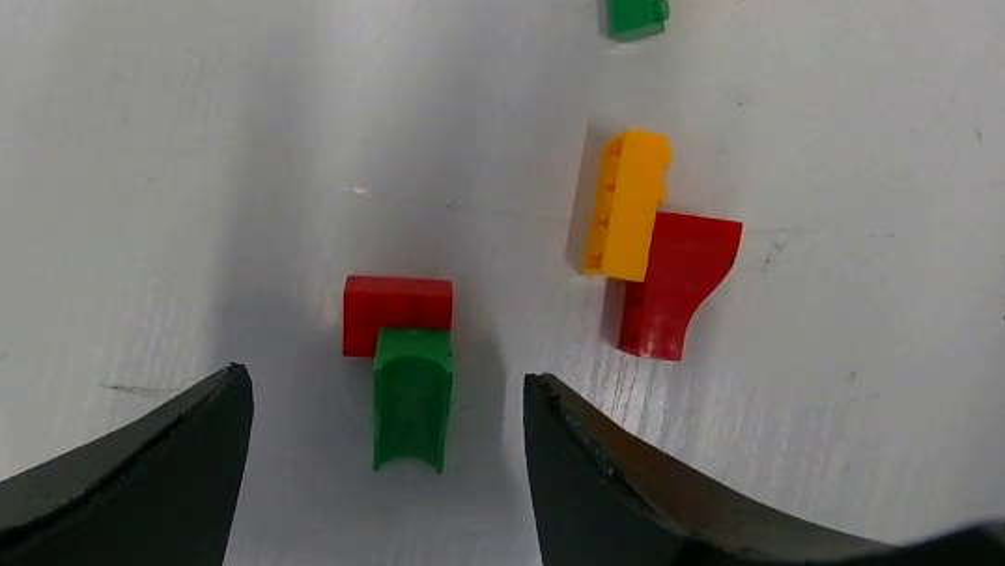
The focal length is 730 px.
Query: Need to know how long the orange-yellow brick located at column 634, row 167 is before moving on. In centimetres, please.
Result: approx. 3 cm
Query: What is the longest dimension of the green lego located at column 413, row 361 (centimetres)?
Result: approx. 3 cm
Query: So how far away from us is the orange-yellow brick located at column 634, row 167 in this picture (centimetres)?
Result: approx. 16 cm
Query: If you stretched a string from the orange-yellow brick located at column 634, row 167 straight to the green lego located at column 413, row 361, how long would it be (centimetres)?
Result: approx. 6 cm
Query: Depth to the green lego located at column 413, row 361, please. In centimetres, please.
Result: approx. 15 cm
